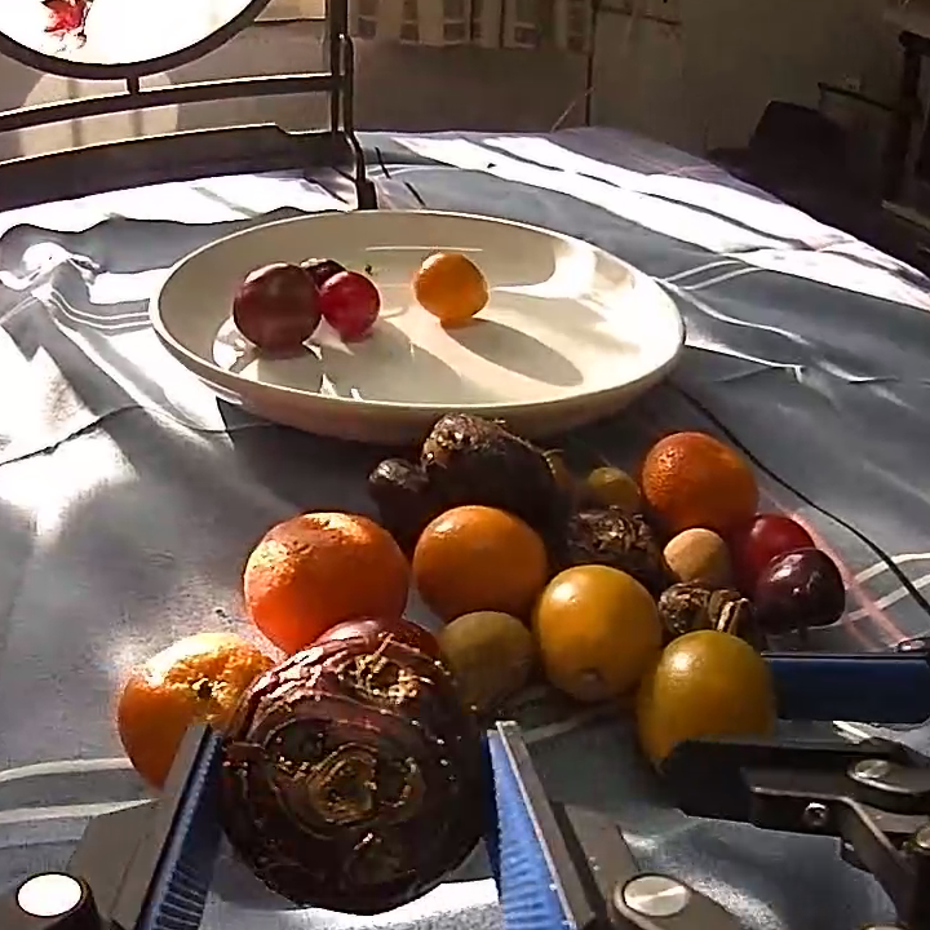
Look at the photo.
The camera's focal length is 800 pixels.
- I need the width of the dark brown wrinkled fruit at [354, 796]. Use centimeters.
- approximately 3.8 centimetres
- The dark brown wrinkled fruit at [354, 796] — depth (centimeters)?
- approximately 10.7 centimetres
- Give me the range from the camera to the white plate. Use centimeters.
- approximately 39.3 centimetres
